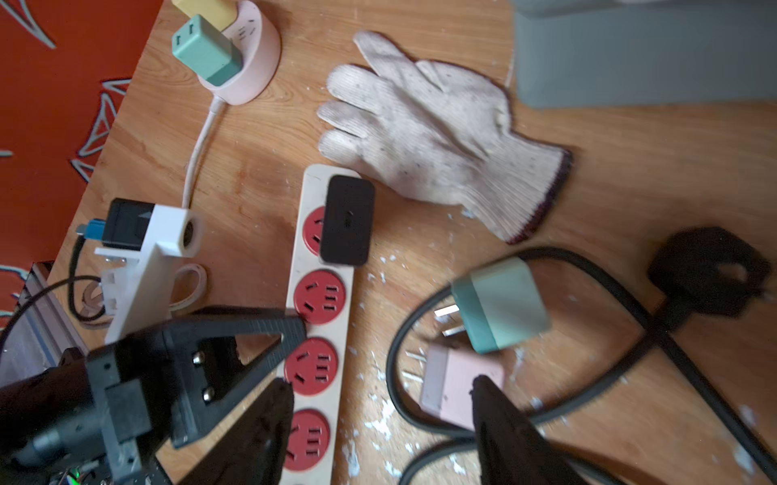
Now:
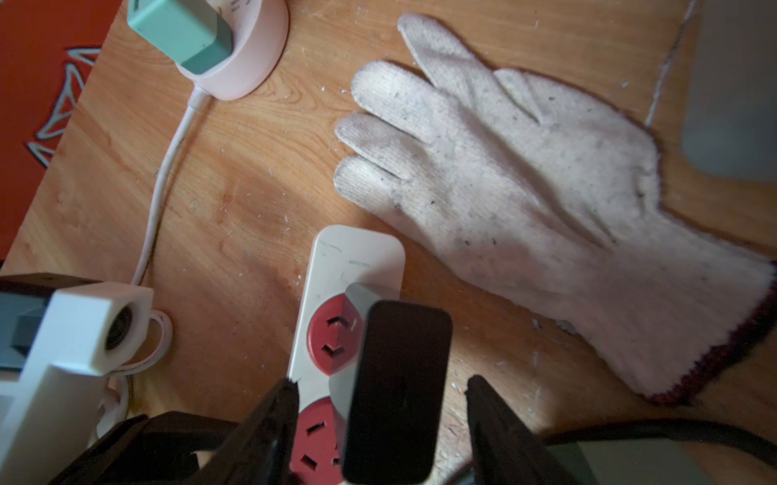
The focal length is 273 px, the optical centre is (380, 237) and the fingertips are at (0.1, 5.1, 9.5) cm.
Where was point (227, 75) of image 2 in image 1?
[238, 86]
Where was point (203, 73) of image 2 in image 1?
[221, 85]
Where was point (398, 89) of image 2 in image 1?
[358, 82]
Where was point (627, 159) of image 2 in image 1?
[488, 104]
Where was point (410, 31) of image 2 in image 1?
[362, 42]
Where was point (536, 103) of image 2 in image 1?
[440, 79]
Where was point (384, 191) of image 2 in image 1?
[352, 150]
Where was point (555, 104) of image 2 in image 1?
[451, 79]
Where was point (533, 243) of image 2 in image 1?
[436, 159]
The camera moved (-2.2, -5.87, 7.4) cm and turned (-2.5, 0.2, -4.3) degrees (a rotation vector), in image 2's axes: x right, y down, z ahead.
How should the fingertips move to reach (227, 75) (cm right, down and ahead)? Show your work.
Same point in image 1: (238, 86)
Lens distortion: small
Corrected for the turn = (238, 86) rotated by (2.5, -0.2, 4.3) degrees = (246, 59)
Shift in x = 246 - 227 = 19 px
Pixels from centre = 246 - 380 = -134 px
Depth = (focal length · move right - pixels from centre · move ahead) / shift = (273 · (-2.2) - (-134) · 7.4) / 19 = (-600.6 - (-991.6)) / 19 = 391 / 19 = 20.6 cm
Right of the camera ≈ -11.6 cm
Down from the camera ≈ -11.4 cm
From the fingertips = (right, down, depth) - fingertips = (-11.6, -11.4, 20.6) - (0.1, 5.1, 9.5) = (-11.7, -16.5, 11.1) cm
If I closed now, would that point be between the fingertips? no
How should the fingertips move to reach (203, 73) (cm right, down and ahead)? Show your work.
Same point in image 1: (221, 85)
Lens distortion: small
Corrected for the turn = (221, 85) rotated by (2.5, -0.2, 4.3) degrees = (228, 57)
Shift in x = 228 - 203 = 25 px
Pixels from centre = 228 - 380 = -152 px
Depth = (focal length · move right - pixels from centre · move ahead) / shift = (273 · (-2.2) - (-152) · 7.4) / 25 = (-600.6 - (-1124.8)) / 25 = 524.2 / 25 = 21.0 cm
Right of the camera ≈ -13.7 cm
Down from the camera ≈ -11.8 cm
From the fingertips = (right, down, depth) - fingertips = (-13.7, -11.8, 21.0) - (0.1, 5.1, 9.5) = (-13.8, -16.9, 11.5) cm
If I closed now, would that point be between the fingertips? no
